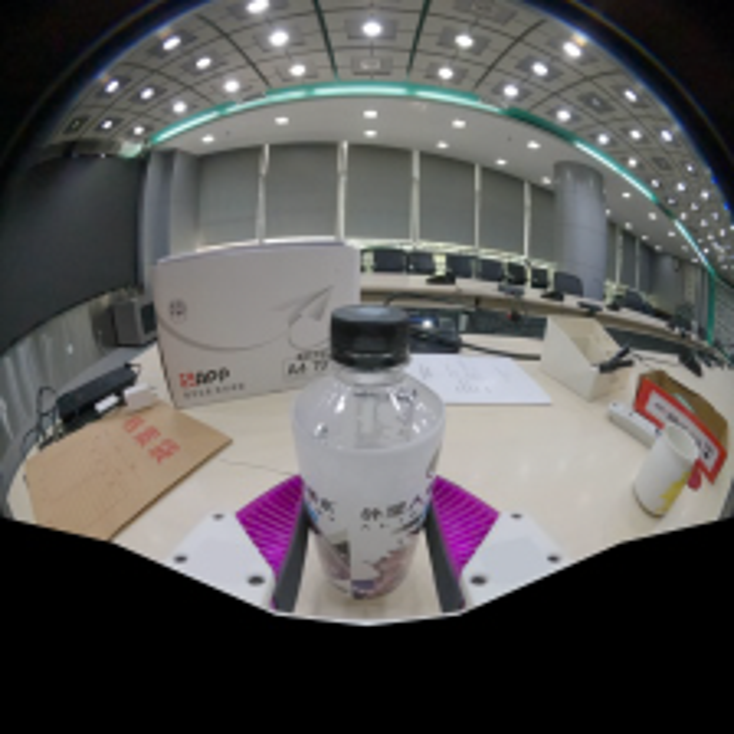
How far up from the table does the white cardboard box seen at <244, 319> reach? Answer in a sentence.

Its top is 217 millimetres up.

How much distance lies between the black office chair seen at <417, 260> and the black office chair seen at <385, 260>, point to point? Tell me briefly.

Around 667 millimetres, point to point.

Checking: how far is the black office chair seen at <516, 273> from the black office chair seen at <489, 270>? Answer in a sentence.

That's roughly 845 millimetres.

